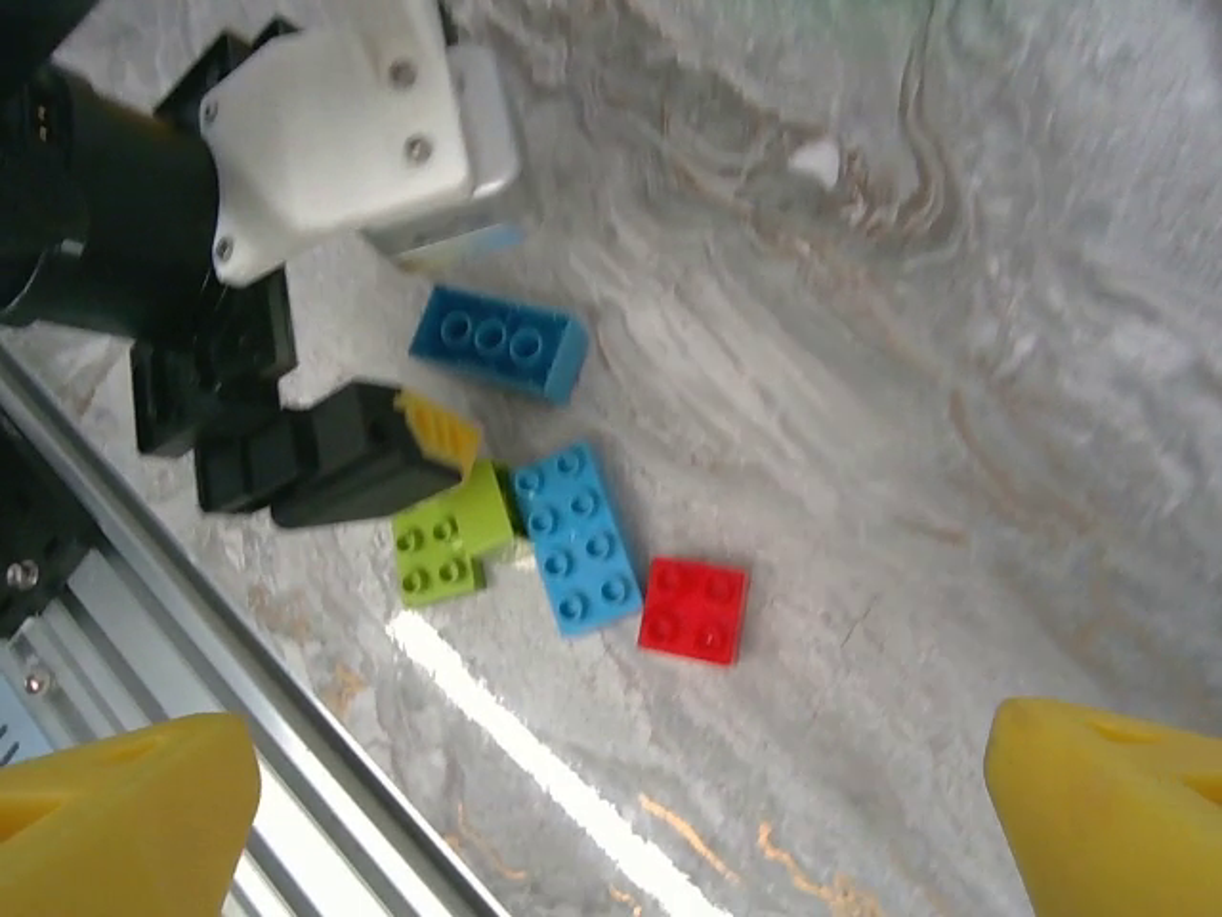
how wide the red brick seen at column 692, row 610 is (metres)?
0.034 m, roughly.
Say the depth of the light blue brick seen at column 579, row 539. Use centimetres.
About 26.3 cm from the camera.
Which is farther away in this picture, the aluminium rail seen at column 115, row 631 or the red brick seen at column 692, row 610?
The aluminium rail is farther.
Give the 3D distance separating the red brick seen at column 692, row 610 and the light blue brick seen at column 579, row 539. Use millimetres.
Estimated: 47 mm.
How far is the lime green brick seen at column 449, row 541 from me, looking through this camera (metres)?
About 0.286 m.
